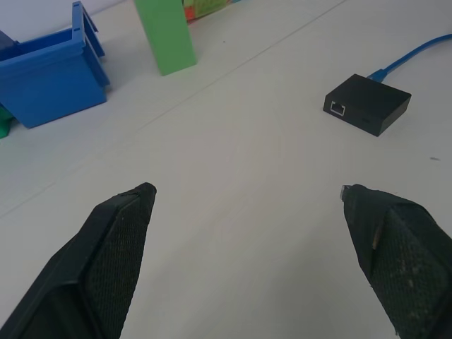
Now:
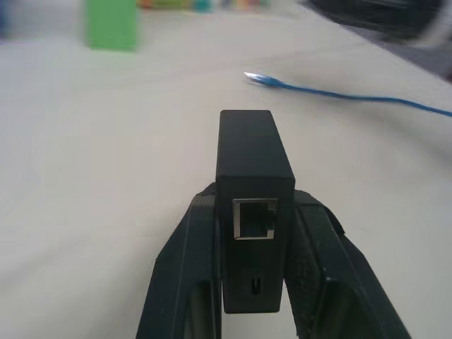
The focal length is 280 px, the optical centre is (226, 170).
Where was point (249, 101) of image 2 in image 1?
[313, 62]
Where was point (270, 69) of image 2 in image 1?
[328, 23]
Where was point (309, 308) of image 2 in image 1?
on the gripper
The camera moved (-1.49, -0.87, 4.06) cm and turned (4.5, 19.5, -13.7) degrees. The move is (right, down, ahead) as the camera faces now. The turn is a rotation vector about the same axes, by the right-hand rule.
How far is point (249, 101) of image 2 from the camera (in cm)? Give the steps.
Match in image 1: (313, 62)
Lens distortion: small
Without the rotation = (313, 62) rotated by (-4.5, -19.5, 13.7) degrees = (234, 103)
Disparity in x = 234 − 249 = -15 px
Pixels from centre = 234 − 226 = 8 px
Depth = (focal length × move right − pixels from centre × move ahead) / disparity = (280 × (-1.49) − 8 × 4.06) / (-15) = (-417.2 − 32.48) / (-15) = -449.68 / (-15) = 30.0 cm
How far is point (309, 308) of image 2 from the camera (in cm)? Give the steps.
Match in image 1: it moves with the camera, so can't triangulate
Depth ≈ 6.4 cm
